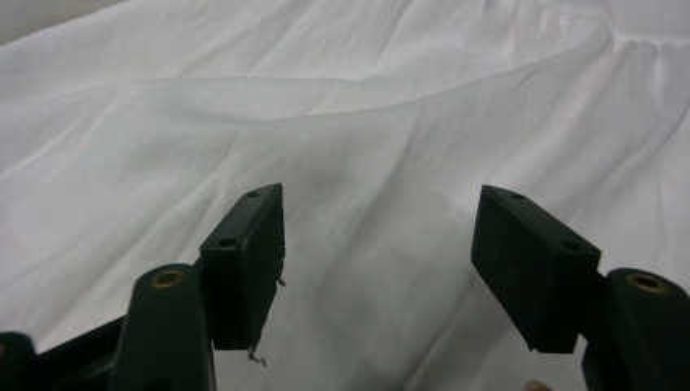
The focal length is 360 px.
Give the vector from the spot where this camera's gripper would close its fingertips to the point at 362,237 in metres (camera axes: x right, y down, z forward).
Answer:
(-0.002, 0.009, 0.016)

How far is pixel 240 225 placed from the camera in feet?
0.248

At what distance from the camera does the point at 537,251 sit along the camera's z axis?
73mm

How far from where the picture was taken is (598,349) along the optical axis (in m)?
0.063

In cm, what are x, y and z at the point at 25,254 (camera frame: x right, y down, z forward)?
(-11.1, 2.1, 12.2)

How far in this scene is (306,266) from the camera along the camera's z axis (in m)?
0.120

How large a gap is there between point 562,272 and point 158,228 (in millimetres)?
126

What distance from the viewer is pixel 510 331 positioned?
10.8 centimetres

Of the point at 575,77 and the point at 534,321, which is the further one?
the point at 575,77

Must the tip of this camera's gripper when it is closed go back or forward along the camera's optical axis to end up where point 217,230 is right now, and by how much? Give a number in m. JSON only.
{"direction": "back", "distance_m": 0.038}

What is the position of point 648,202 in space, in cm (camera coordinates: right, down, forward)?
(13.0, 0.3, 15.0)

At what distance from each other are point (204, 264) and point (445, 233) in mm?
90

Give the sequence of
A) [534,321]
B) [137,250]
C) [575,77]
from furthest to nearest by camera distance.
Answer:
1. [575,77]
2. [137,250]
3. [534,321]

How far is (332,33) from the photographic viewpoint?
187mm

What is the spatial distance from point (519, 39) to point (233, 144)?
0.163 m

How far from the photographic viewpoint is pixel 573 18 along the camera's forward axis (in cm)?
20.7

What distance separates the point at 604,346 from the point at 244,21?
199 mm

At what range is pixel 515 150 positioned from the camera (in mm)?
153

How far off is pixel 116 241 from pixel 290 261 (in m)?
0.064

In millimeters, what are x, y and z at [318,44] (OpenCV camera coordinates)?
(-14, -78, 184)

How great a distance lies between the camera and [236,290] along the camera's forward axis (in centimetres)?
7.0

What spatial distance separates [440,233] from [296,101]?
8.5cm

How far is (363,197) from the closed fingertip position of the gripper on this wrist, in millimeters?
22

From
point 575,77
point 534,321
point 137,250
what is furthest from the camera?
point 575,77

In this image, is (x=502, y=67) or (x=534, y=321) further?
(x=502, y=67)

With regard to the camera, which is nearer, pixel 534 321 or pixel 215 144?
pixel 534 321

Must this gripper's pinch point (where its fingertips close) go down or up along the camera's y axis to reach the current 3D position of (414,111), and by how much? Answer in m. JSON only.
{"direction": "up", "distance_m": 0.042}
